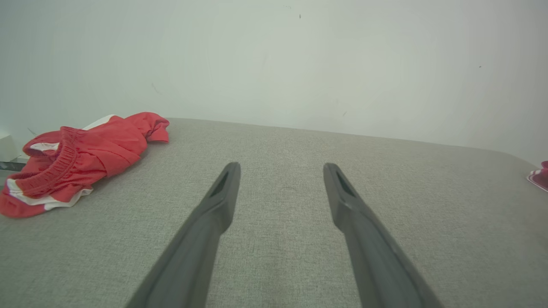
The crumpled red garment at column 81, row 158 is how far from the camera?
Roughly 242 millimetres.

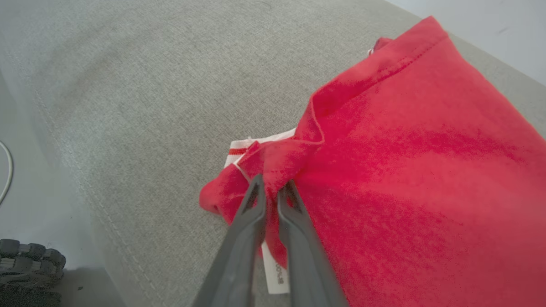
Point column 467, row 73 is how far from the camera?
Roughly 126 millimetres.

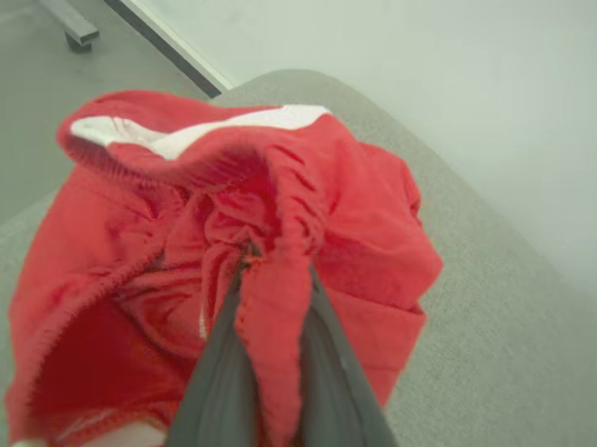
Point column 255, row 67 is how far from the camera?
Roughly 486 millimetres.

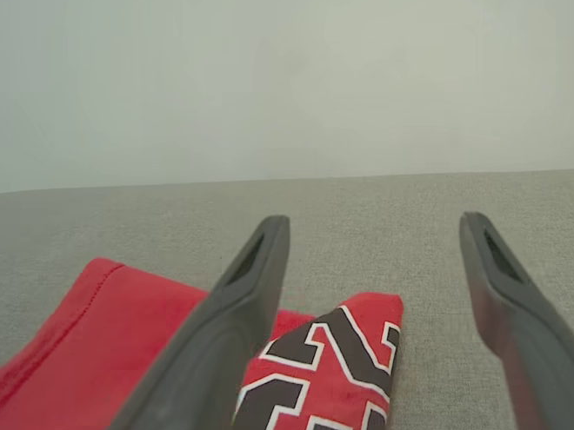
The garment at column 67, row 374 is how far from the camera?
Roughly 263 millimetres.

